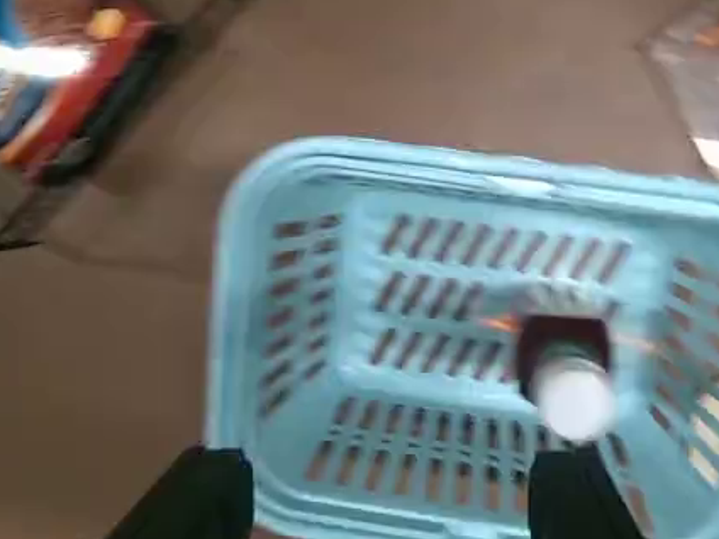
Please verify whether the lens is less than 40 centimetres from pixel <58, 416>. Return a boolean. false
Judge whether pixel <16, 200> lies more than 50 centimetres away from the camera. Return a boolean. true
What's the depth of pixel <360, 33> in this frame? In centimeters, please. about 51.5 centimetres
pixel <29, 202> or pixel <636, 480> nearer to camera pixel <636, 480>
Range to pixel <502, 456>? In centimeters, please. about 45.8 centimetres
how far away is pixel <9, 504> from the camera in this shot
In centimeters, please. about 64.4 centimetres
